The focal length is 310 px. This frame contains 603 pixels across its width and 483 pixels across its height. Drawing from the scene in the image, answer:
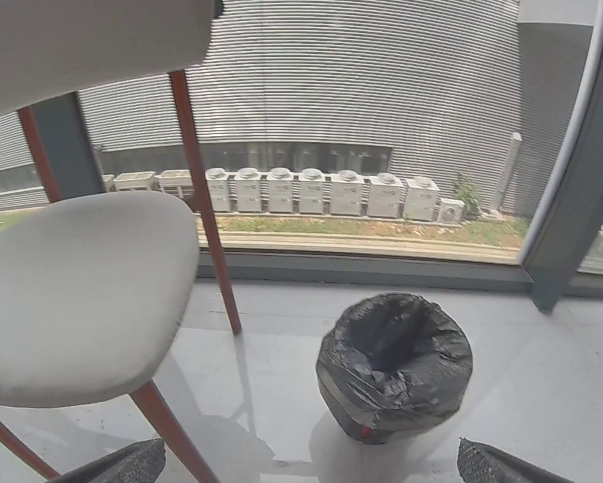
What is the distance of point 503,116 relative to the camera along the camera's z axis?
730 millimetres

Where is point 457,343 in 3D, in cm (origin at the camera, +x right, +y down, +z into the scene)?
(26.3, 16.2, 46.7)

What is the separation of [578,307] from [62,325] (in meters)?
1.38

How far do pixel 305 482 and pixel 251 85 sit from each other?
0.88 m

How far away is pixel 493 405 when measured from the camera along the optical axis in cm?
59.2

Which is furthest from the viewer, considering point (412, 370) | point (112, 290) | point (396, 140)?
point (396, 140)

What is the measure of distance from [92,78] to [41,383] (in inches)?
16.28

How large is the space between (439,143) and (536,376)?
0.67m

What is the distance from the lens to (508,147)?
30.48 inches

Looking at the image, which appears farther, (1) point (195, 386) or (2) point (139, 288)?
(1) point (195, 386)

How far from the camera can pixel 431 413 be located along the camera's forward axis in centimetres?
36.7

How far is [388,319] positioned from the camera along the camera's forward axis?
1.790 feet

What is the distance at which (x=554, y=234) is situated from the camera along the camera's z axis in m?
0.82

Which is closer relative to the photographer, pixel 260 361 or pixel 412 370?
pixel 412 370

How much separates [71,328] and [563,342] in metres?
1.16

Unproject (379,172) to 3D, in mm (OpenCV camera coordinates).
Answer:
(214, -193, 854)

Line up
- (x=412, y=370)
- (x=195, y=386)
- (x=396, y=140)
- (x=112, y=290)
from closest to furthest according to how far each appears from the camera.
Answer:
(x=112, y=290) → (x=412, y=370) → (x=195, y=386) → (x=396, y=140)

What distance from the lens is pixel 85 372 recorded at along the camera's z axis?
0.20m

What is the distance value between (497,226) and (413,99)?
1.616 ft

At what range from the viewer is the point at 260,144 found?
827 mm

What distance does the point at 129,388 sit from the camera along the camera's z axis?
0.675ft

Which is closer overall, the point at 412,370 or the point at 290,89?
the point at 412,370

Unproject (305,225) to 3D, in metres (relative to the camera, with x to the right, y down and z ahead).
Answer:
(0.011, -0.051, 0.959)
